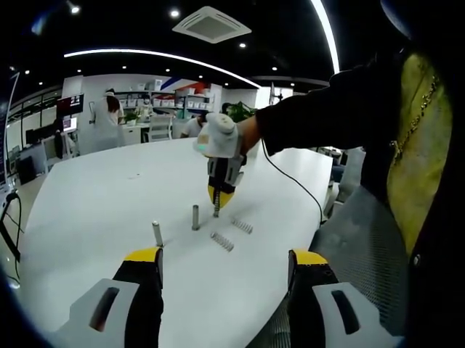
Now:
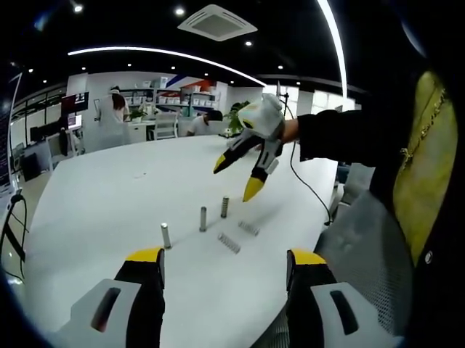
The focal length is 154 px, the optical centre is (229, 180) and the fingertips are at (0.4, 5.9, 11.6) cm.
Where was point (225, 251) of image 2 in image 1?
[219, 250]
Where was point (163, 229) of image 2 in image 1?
[154, 227]
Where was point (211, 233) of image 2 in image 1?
[204, 232]
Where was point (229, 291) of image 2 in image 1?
[224, 289]
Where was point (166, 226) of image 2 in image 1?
[157, 224]
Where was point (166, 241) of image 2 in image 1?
[158, 240]
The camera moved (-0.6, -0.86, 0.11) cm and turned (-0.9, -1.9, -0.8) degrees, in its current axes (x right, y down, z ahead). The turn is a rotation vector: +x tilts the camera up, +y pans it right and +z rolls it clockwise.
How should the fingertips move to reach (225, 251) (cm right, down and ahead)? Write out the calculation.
Same point in image 1: (219, 250)
Lens distortion: small
With the camera's turn undone = (219, 250) rotated by (0.9, 1.9, 0.8) degrees = (223, 247)
Parallax in y = 247 - 251 = -4 px, too small to triangulate
Estimated depth ~ 27.2 cm
Right of the camera ~ -0.6 cm
Down from the camera ~ 13.6 cm
Offset = (right, down, depth) - fingertips = (-0.6, 13.6, 27.2) - (0.4, 5.9, 11.6) = (-1.0, 7.7, 15.6) cm
Between the fingers? no
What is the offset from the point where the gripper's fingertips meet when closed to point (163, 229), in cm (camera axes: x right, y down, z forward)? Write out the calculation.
Same point in image 1: (154, 227)
Lens distortion: too large to triangulate
Estimated depth ~ 23.3 cm
Right of the camera ~ -11.1 cm
Down from the camera ~ 8.2 cm
Offset = (right, down, depth) - fingertips = (-11.1, 8.2, 23.3) - (0.4, 5.9, 11.6) = (-11.5, 2.3, 11.7) cm
Between the fingers? no
